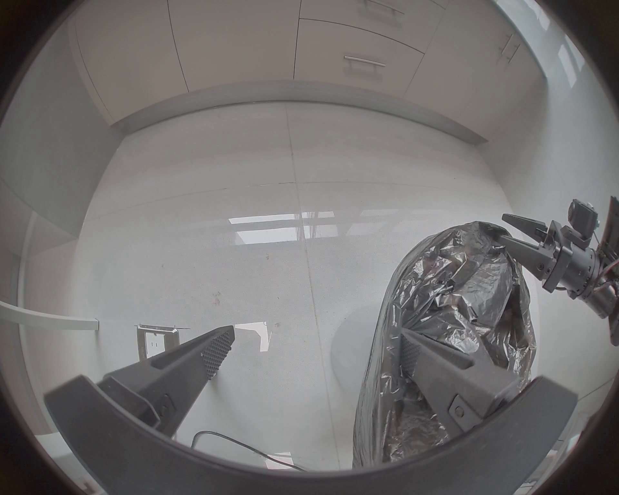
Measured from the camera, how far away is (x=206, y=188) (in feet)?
1.215

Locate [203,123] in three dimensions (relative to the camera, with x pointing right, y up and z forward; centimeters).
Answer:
(-38.5, 45.5, 45.8)

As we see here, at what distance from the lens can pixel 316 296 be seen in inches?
12.55

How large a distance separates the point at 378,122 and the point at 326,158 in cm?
37.6

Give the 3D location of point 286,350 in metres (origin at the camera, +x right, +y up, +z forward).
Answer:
(-0.042, -0.189, 0.277)

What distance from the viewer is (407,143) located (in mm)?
547

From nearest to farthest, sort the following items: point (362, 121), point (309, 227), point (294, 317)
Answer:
point (294, 317) < point (309, 227) < point (362, 121)

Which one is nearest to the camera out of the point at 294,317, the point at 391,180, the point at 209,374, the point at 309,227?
the point at 209,374

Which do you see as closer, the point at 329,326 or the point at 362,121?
the point at 329,326

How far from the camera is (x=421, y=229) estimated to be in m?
0.406

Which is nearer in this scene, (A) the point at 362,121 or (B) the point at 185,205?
(B) the point at 185,205

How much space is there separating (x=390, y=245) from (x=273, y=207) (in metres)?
0.290

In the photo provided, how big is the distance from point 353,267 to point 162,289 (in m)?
0.418

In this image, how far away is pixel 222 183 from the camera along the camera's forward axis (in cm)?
38.0

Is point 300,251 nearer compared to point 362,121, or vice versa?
point 300,251

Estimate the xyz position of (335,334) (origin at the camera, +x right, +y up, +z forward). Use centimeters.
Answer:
(5.1, -16.6, 29.7)

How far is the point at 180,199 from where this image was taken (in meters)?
0.352

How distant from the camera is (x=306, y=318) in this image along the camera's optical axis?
0.302m

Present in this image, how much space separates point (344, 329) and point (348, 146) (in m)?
0.524

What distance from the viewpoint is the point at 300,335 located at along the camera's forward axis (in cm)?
28.9

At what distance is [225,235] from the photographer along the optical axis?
33.7 cm

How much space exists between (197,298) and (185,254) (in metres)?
0.101

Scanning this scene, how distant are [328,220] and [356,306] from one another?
19.6 centimetres
